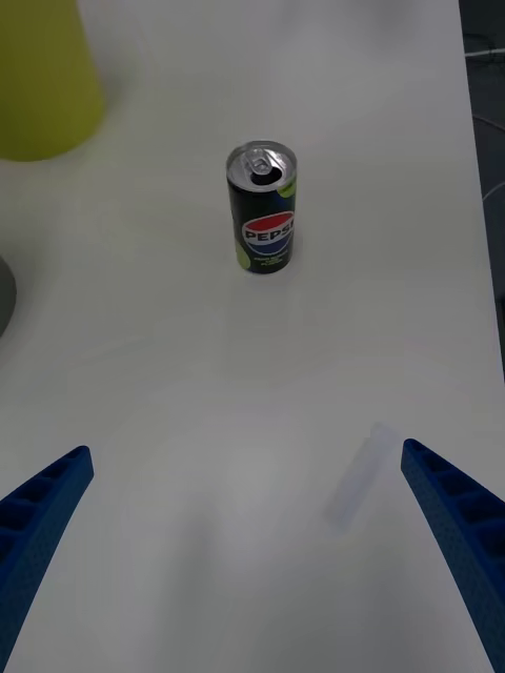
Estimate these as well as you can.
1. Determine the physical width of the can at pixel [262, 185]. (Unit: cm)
Probably around 4.8 centimetres.
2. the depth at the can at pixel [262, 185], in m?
Roughly 0.292 metres.
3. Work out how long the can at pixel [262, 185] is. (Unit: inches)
About 4.4 inches, I think.
